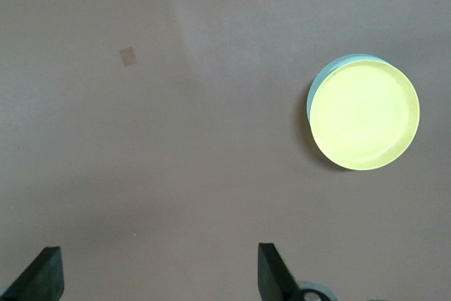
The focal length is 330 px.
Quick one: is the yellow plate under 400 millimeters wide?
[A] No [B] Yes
B
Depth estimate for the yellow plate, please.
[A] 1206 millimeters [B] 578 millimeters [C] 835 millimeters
B
